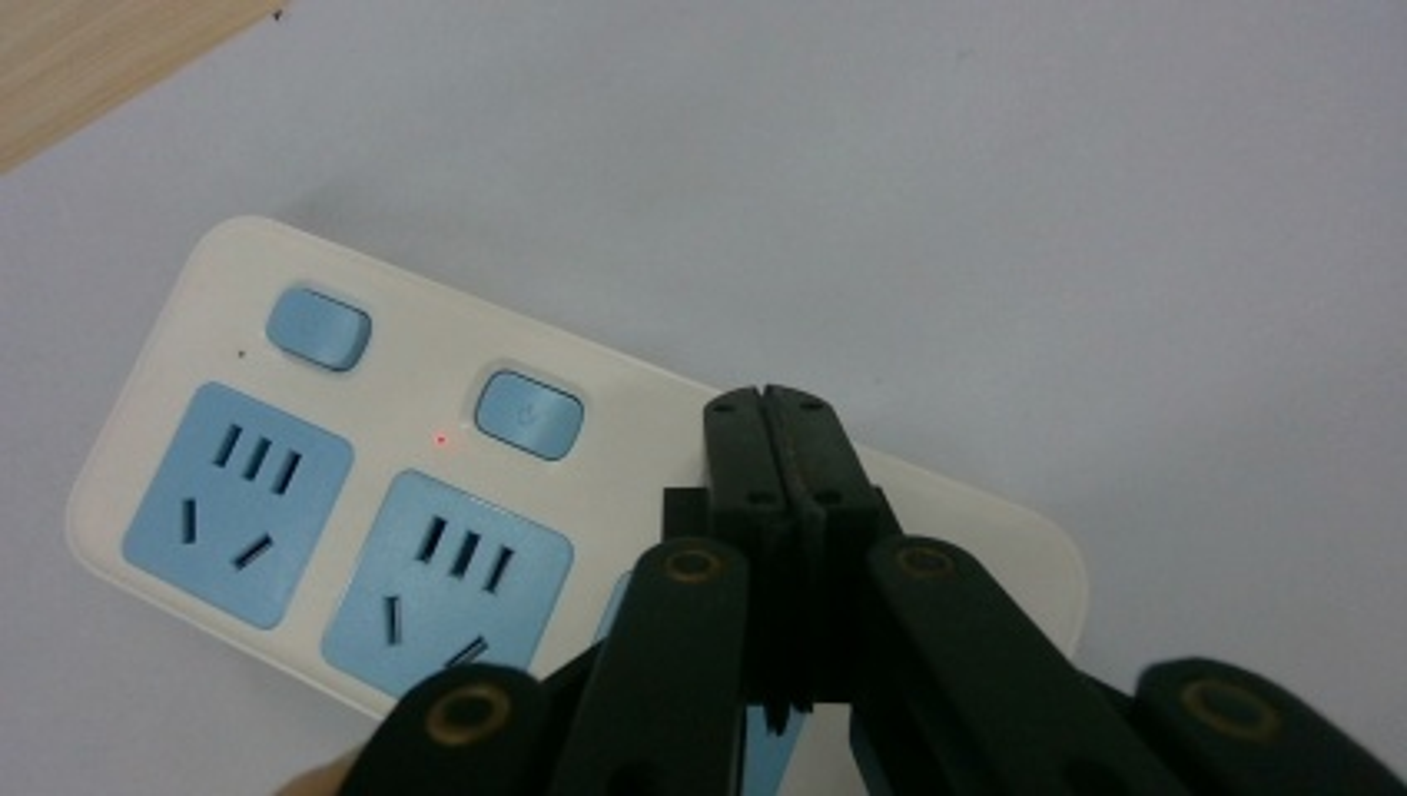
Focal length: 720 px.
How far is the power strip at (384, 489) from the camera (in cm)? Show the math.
True size ≈ 6.9 cm
Edges: (292, 674), (479, 300)
Size in pixels = √((479 − 292)² + (674 − 300)²) = 418 px
Depth = focal length × true size / size in pixels = 720 × 6.9 / 418 = 11.9 cm
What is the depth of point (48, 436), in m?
0.163
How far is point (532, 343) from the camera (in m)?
0.123
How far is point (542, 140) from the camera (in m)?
0.162
